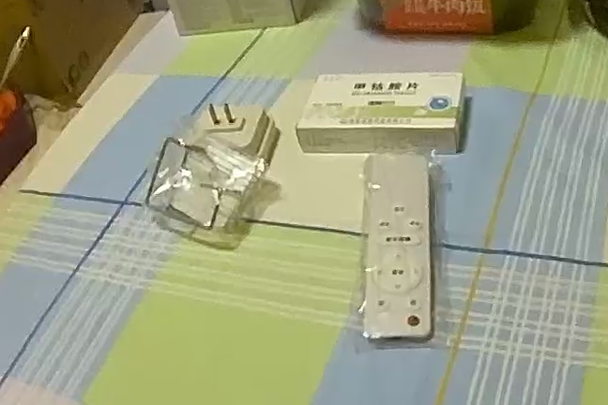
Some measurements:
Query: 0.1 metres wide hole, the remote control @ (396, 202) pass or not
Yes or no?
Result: yes
